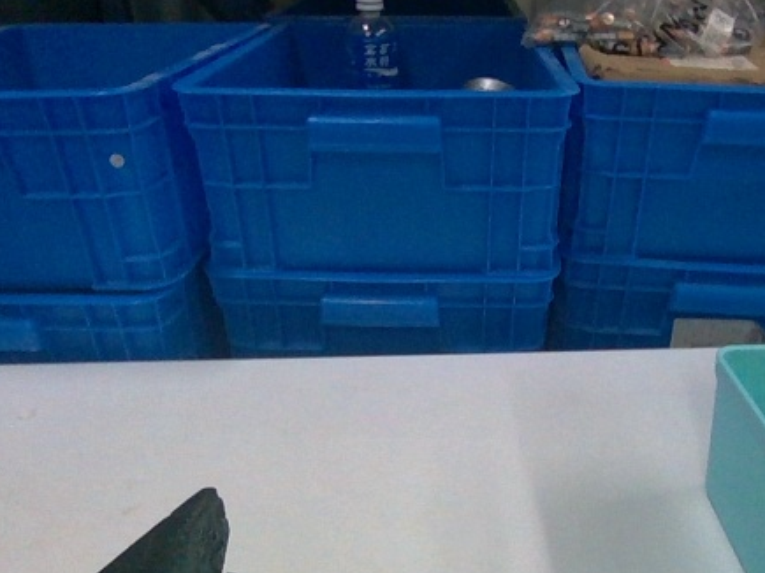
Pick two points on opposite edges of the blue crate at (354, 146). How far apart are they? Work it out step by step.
Real size ≈ 28.6 cm
Edges: (197, 146), (561, 146)
Size in pixels = 561 - 197 = 364 px
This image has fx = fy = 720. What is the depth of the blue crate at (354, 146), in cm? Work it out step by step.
Distance from the camera = focal length * real size / size in pixels = 720 * 28.6 / 364 = 56.6 cm
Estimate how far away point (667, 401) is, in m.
0.540
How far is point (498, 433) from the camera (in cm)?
50.8
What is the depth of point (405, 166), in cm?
56.4
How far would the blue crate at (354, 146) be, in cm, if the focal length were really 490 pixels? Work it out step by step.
Distance from the camera = focal length * real size / size in pixels = 490 * 28.6 / 364 = 38.5 cm
